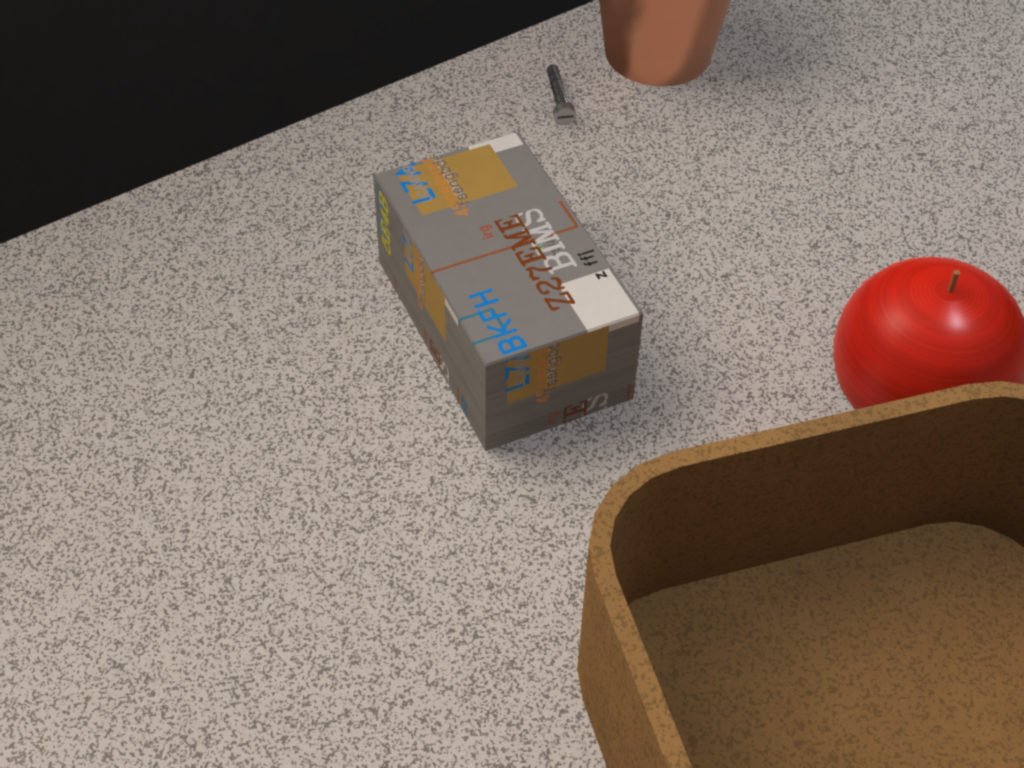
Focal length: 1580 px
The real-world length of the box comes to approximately 5.0 inches.
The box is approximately 3.3 inches in width.
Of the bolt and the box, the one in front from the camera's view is the box.
